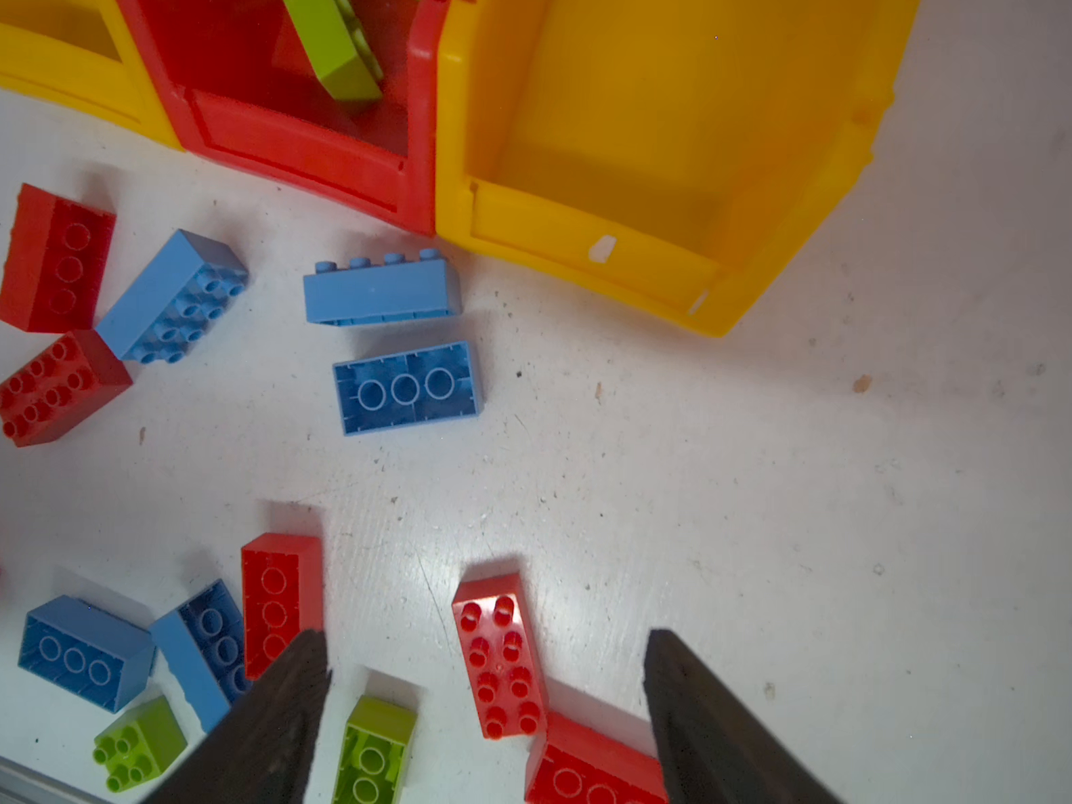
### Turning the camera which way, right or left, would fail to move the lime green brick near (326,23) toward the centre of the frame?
right

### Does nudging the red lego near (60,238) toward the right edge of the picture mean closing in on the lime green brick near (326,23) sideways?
yes

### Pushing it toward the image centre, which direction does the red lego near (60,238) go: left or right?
right

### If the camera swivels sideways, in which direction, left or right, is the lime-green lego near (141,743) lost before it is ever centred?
right

